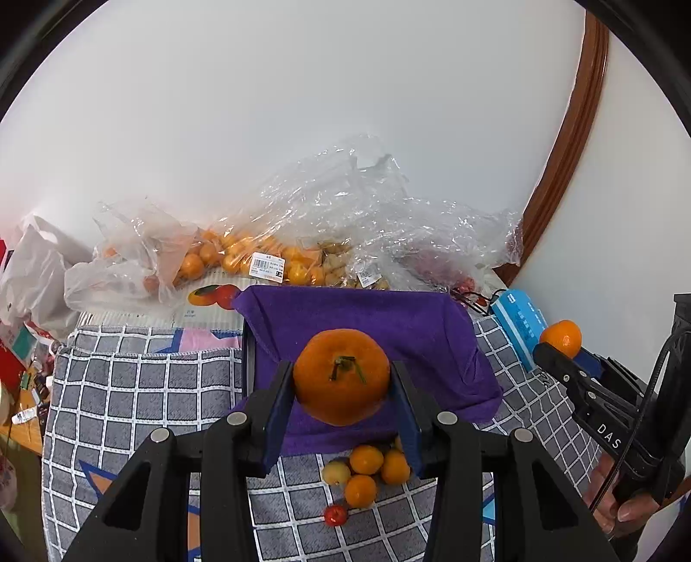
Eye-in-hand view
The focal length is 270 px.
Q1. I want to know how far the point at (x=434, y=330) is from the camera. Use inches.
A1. 15.8 inches

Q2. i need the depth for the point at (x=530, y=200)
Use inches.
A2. 21.2 inches

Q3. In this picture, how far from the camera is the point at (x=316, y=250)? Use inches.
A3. 16.5 inches

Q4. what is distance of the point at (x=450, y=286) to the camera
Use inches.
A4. 17.9 inches

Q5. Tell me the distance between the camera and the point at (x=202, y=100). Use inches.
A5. 10.5 inches

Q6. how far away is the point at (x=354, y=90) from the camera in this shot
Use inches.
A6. 12.4 inches

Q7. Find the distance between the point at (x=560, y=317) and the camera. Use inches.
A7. 20.0 inches

